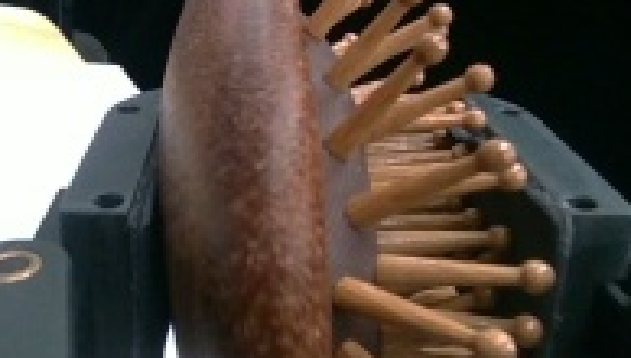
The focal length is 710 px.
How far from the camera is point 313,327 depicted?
0.07m

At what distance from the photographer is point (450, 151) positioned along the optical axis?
0.12 meters

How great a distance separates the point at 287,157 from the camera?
0.246 ft

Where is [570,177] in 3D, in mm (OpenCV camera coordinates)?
(32, 0, 93)

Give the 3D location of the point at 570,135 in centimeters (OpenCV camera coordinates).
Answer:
(37.9, -6.9, 110.4)

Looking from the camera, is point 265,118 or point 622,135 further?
point 622,135

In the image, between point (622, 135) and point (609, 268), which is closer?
point (609, 268)

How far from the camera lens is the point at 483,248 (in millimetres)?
97

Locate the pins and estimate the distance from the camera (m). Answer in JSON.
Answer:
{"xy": [427, 190], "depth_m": 0.092}

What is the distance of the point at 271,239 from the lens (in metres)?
0.07

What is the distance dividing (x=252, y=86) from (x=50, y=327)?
33 mm

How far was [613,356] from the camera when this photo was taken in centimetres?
8.5

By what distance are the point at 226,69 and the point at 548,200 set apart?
4.2cm

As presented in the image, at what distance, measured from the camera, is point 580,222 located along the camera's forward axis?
8.5cm

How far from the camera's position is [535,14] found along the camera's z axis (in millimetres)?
1104

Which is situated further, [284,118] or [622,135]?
[622,135]

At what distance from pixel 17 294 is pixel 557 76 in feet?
3.67

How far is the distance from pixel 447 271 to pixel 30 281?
0.161 feet
